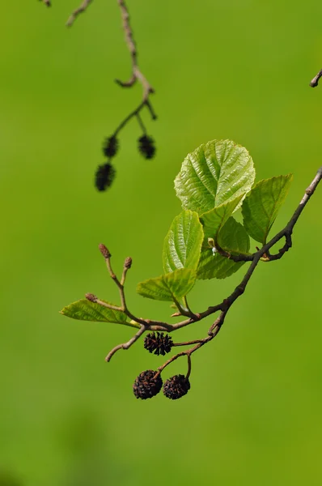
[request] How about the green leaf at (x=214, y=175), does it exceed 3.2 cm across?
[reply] yes
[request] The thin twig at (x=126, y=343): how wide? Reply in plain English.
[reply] Something like 0.2 cm.
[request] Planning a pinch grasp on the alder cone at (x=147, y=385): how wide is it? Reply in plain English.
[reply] Just about 1.2 cm.
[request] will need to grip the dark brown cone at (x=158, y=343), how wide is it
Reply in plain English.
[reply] I'd say 1.1 cm.
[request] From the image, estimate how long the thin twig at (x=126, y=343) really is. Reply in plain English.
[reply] My estimate is 2.3 cm.
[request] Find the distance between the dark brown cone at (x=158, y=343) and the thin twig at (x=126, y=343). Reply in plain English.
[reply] Roughly 4.4 cm in a straight line.
